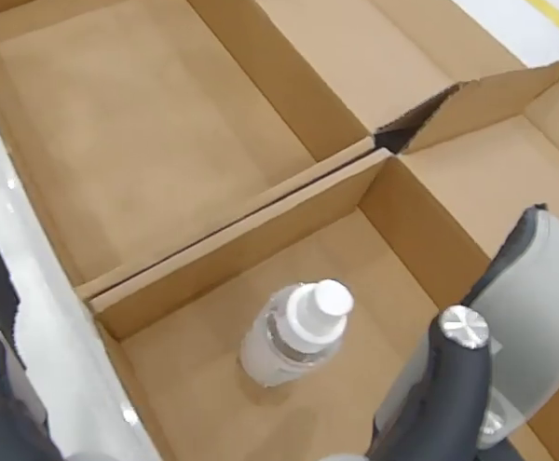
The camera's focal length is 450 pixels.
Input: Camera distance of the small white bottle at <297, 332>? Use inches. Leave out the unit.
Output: 7
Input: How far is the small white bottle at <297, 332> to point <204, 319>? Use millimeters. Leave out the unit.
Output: 121
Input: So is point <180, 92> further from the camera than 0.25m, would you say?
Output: yep
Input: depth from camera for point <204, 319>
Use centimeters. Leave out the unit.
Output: 30
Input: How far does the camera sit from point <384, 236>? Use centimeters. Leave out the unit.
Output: 34
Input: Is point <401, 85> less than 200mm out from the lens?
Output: nope
